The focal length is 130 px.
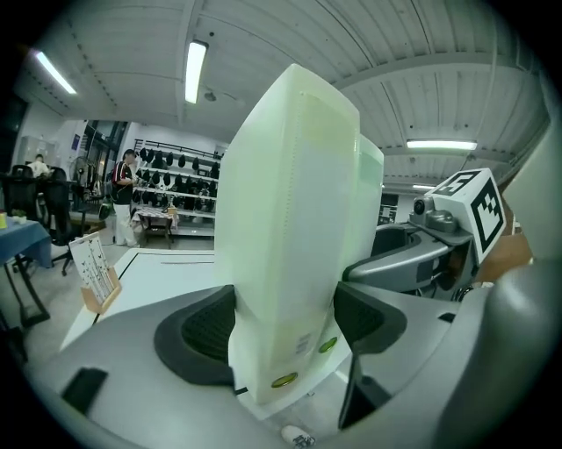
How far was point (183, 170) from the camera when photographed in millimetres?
2309

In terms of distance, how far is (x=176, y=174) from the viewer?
2.211 metres

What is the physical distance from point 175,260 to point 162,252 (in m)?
0.097

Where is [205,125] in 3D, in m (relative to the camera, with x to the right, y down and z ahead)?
(-2.008, -2.538, 2.748)

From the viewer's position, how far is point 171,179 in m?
2.208

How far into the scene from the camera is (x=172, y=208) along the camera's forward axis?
189.6cm

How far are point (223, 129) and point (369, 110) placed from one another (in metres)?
3.360

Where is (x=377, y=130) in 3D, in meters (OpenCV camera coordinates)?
(1.833, -1.790, 1.943)

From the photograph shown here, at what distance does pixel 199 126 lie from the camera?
2688 millimetres

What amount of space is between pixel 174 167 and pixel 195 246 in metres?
1.697

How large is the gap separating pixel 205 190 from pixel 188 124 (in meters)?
1.944

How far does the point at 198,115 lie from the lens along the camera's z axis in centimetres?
226.4

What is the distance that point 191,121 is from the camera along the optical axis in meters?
2.498

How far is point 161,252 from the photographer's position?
0.419 m

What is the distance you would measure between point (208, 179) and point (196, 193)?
0.411 m

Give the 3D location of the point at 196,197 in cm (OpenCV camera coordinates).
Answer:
(-189.5, -54.0, 260.2)

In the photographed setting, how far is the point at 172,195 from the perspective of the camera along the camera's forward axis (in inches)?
88.77
